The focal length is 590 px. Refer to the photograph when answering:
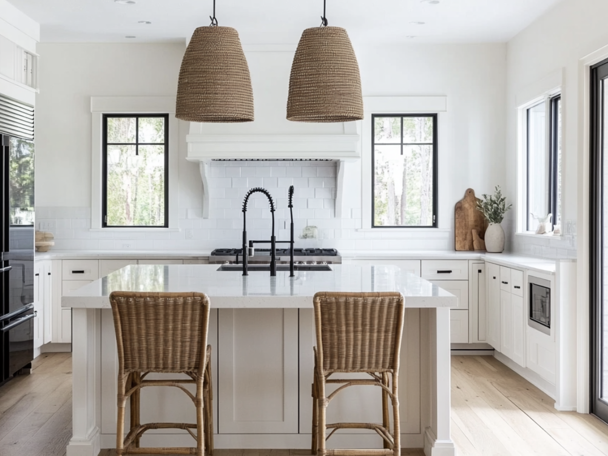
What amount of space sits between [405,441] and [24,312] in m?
3.06

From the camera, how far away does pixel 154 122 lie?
18.9 feet

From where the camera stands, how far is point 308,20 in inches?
198

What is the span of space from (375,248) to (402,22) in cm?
213

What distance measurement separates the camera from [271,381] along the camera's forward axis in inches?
123

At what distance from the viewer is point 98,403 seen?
308 cm

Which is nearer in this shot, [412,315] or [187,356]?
[187,356]

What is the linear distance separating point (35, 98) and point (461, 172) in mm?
4159

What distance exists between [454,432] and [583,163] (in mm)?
1994

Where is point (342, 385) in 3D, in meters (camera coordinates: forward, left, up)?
(2.91, -0.19, -0.78)

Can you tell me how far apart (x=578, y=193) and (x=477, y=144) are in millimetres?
1922

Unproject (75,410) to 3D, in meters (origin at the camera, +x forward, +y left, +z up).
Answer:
(2.89, 1.14, -0.91)

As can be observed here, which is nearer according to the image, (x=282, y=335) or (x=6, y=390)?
(x=282, y=335)

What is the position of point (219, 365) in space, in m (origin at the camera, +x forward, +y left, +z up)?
(3.11, 0.45, -0.73)

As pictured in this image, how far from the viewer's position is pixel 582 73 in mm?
4117

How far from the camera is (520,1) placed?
4601 millimetres

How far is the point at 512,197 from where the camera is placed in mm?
5675

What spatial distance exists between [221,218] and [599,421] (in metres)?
3.62

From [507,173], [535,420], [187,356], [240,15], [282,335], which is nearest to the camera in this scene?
[187,356]

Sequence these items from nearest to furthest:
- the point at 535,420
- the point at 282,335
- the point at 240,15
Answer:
1. the point at 282,335
2. the point at 535,420
3. the point at 240,15

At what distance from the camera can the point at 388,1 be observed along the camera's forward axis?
455cm

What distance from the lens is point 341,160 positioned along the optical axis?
540cm

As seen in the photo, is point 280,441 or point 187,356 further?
point 280,441
